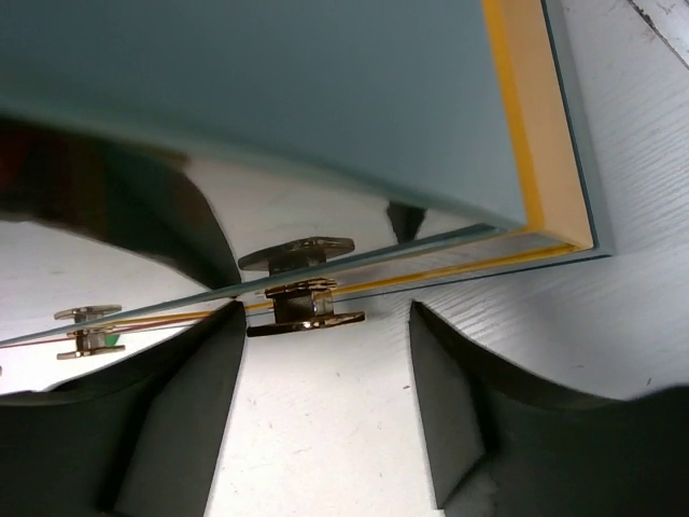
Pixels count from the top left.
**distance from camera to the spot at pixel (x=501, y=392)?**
7.3cm

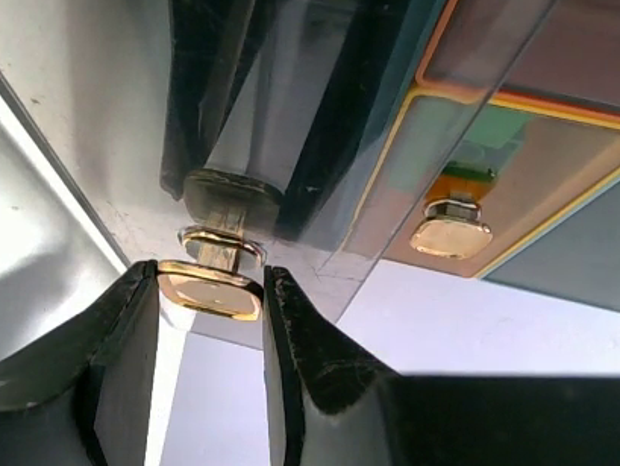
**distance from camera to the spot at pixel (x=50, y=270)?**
14.8cm

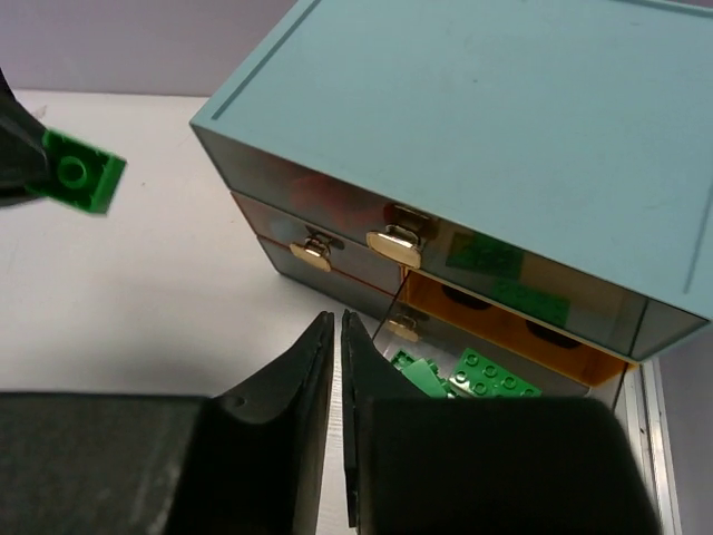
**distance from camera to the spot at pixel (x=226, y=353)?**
46.9cm

